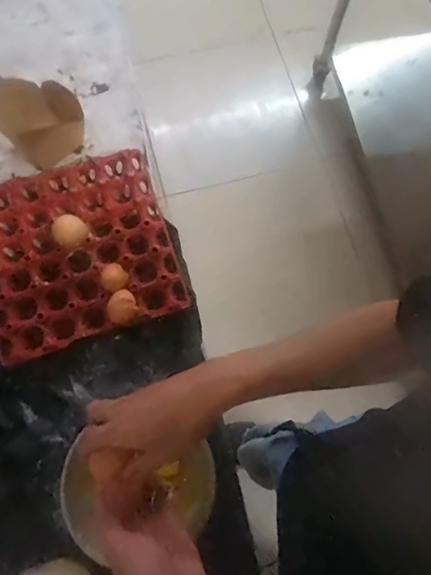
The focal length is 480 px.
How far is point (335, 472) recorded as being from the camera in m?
0.656

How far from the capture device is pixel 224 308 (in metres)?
2.078

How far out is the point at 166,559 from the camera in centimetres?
49.0

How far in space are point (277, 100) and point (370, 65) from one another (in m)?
0.362

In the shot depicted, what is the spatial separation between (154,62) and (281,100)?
50.3 centimetres

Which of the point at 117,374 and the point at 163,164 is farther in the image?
the point at 163,164

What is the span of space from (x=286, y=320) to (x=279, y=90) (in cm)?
93.1

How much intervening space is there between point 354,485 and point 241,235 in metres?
1.461

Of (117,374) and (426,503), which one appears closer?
(426,503)

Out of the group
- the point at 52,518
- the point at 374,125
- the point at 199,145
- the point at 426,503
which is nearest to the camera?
the point at 426,503

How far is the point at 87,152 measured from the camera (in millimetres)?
843

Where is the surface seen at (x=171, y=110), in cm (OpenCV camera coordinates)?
(-17.2, -69.1, 184.8)

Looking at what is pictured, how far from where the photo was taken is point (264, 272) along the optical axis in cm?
205.9

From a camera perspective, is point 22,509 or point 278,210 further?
point 278,210

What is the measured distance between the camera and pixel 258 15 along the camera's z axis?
2016 mm

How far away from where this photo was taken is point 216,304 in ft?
6.835

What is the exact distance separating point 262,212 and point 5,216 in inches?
52.61

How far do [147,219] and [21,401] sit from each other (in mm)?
327

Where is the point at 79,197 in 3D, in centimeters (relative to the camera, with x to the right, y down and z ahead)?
(-22.5, -14.9, 79.5)

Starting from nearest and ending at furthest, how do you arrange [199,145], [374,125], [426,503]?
[426,503]
[374,125]
[199,145]

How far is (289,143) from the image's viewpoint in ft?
6.135

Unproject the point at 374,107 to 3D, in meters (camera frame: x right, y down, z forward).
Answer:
(0.566, -0.640, 1.671)

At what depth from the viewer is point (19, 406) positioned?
28.63 inches
